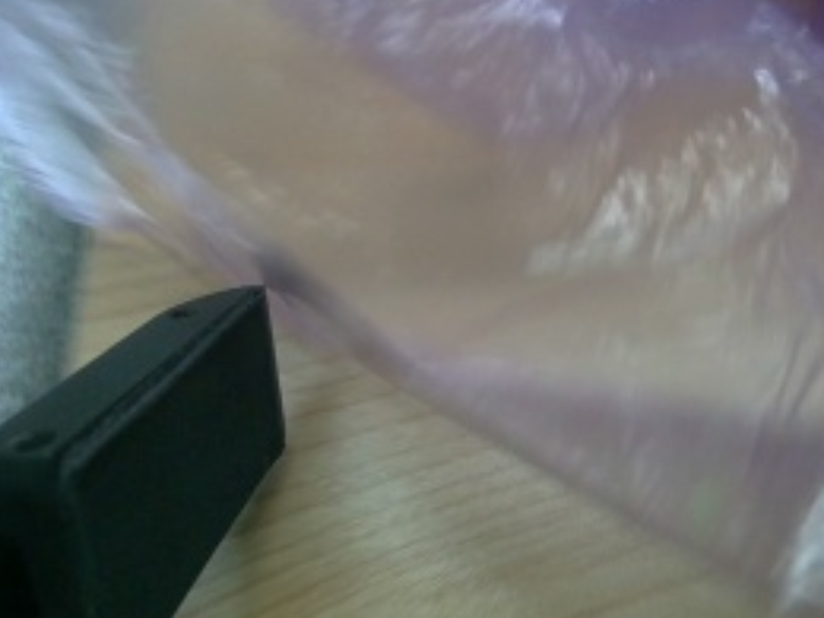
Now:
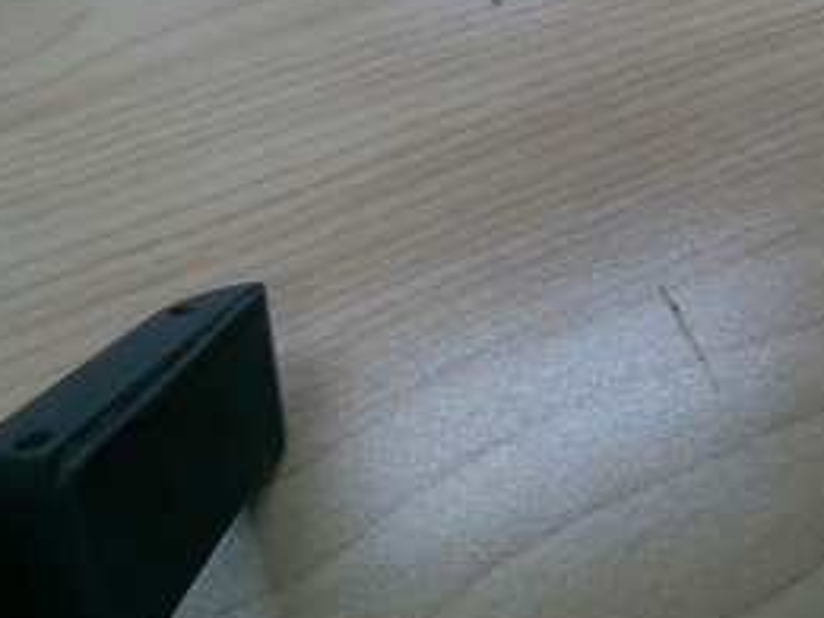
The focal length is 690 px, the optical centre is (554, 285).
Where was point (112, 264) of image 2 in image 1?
[746, 285]
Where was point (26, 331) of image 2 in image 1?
[678, 332]
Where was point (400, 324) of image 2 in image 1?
out of view
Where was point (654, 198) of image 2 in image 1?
out of view
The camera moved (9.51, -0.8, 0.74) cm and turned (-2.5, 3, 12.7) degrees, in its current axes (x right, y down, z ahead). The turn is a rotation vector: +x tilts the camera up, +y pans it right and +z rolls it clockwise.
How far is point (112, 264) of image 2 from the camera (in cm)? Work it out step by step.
In image 1: (746, 285)
Lens distortion: small
Without the rotation = (746, 285) rotated by (2.5, -3, -12.7) degrees = (700, 217)
Shift in x = 700 - 112 = 588 px
Pixels from centre = 700 - 554 = 146 px
Depth = (focal length · move right - pixels from centre · move ahead) / shift = (690 · 9.51 - 146 · 0.74) / 588 = (6561.9 - 108.04) / 588 = 6453.86 / 588 = 11.0 cm
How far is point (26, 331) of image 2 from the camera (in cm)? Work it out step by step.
In image 1: (678, 332)
Lens distortion: small
Without the rotation = (678, 332) rotated by (2.5, -3, -12.7) degrees = (645, 278)
Shift in x = 645 - 26 = 619 px
Pixels from centre = 645 - 554 = 91 px
Depth = (focal length · move right - pixels from centre · move ahead) / shift = (690 · 9.51 - 91 · 0.74) / 619 = (6561.9 - 67.34) / 619 = 6494.56 / 619 = 10.5 cm
